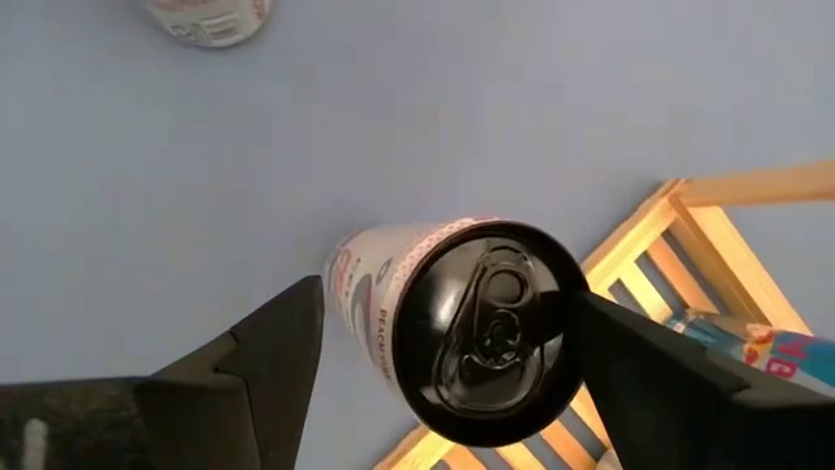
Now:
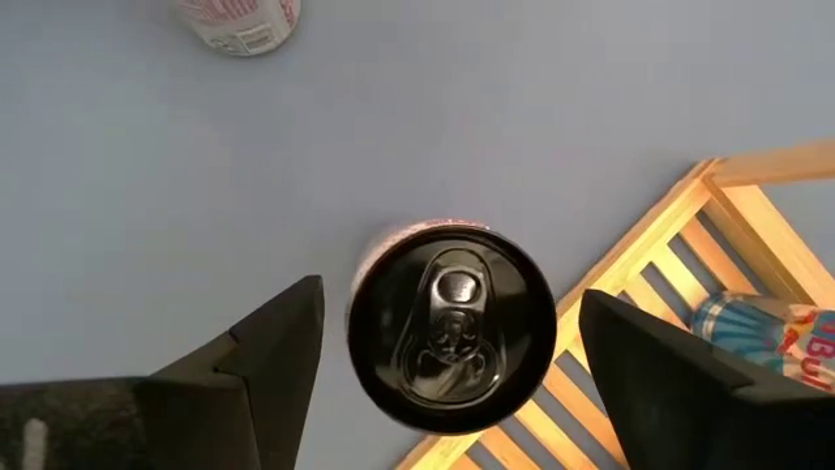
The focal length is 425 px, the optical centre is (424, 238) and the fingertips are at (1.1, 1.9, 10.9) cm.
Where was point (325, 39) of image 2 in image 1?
[297, 35]
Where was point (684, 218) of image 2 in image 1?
[651, 236]
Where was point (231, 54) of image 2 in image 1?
[195, 44]
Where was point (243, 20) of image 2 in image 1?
[207, 8]
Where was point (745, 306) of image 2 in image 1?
[706, 324]
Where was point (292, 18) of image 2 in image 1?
[263, 11]
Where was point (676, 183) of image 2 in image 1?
[644, 201]
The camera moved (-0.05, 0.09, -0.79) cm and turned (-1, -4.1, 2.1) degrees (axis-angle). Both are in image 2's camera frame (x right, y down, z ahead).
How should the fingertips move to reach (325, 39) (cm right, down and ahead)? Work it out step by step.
Match in image 1: (297, 35)
Lens distortion: small
Without the rotation = (297, 35) rotated by (1, 4.1, -2.1) degrees = (321, 34)
Parallax in y = 34 − 39 = -5 px, too small to triangulate
Depth ≈ 27.3 cm
Right of the camera = (x − centre x) × depth / focal length = (325 − 424) × 27.3 / 425 = -6.4 cm
Down from the camera = (y − centre y) × depth / focal length = (39 − 238) × 27.3 / 425 = -12.8 cm
Offset = (right, down, depth) − fingertips = (-6.4, -12.8, 27.3) − (1.1, 1.9, 10.9) = (-7.5, -14.7, 16.4) cm
If I closed now, would that point be between the fingertips? no
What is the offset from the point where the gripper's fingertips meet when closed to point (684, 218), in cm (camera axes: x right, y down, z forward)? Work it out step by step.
Match in image 1: (651, 236)
Lens distortion: small
Without the rotation = (651, 236) rotated by (1, 4.1, -2.1) degrees = (691, 219)
Parallax in x = 691 − 684 = 7 px, too small to triangulate
Depth ≈ 26.9 cm
Right of the camera = (x − centre x) × depth / focal length = (684 − 424) × 26.9 / 425 = 16.5 cm
Down from the camera = (y − centre y) × depth / focal length = (218 − 238) × 26.9 / 425 = -1.3 cm
Offset = (right, down, depth) − fingertips = (16.5, -1.3, 26.9) − (1.1, 1.9, 10.9) = (15.4, -3.2, 16.0) cm
If I closed now, would that point be between the fingertips? no
